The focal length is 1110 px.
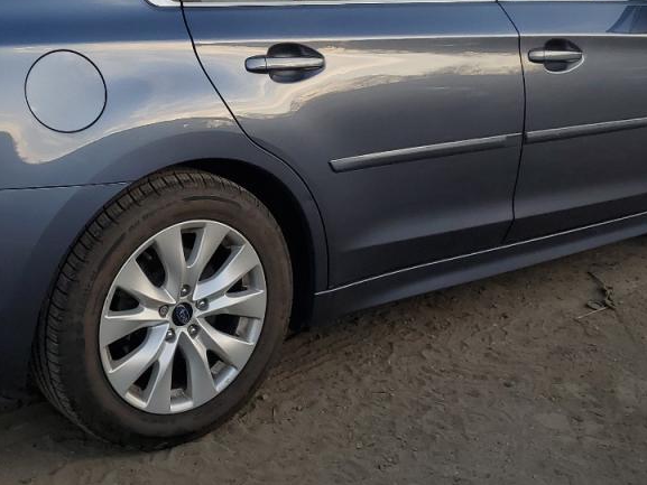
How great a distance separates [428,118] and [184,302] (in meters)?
0.94

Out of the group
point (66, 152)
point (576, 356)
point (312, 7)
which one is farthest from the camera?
point (576, 356)

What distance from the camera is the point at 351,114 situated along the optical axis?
10.2 ft

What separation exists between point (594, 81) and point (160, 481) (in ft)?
6.42

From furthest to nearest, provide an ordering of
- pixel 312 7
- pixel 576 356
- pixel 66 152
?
1. pixel 576 356
2. pixel 312 7
3. pixel 66 152

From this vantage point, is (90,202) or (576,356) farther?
(576,356)

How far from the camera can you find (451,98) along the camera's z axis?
132 inches

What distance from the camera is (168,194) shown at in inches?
110

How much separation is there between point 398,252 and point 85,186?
1114 millimetres

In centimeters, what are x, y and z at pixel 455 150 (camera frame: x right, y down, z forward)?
(40, -28, 341)

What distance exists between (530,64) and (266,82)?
1037 millimetres

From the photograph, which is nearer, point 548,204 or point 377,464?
point 377,464

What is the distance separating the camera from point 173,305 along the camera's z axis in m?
2.89

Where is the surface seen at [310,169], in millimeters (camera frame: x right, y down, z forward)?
(-37, -200, 3052)

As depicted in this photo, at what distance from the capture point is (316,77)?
3.03 meters

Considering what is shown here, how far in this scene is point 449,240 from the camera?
3.52 metres

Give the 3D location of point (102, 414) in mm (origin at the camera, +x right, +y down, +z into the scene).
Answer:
(-562, 436, 2862)

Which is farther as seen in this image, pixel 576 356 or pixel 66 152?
pixel 576 356

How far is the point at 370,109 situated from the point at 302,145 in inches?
10.4

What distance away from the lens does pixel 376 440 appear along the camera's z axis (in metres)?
3.14

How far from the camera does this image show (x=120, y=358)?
2.90 meters

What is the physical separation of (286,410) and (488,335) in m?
0.89

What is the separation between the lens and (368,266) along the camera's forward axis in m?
3.34
